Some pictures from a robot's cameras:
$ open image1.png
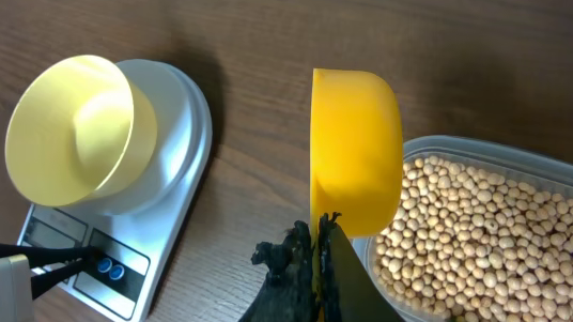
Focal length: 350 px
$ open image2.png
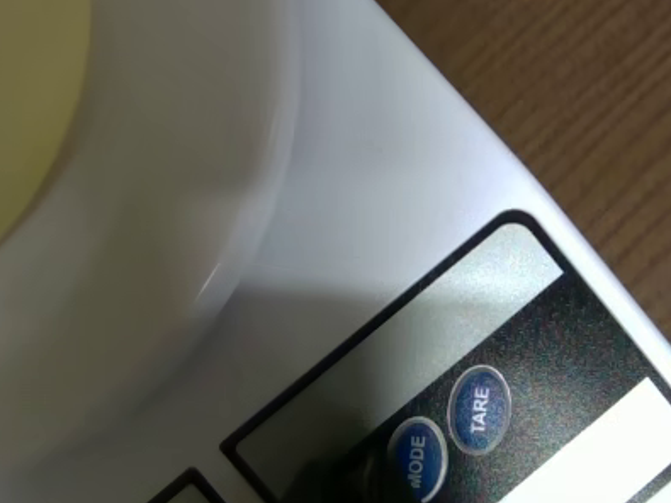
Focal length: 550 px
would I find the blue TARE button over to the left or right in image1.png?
left
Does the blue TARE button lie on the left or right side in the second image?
right
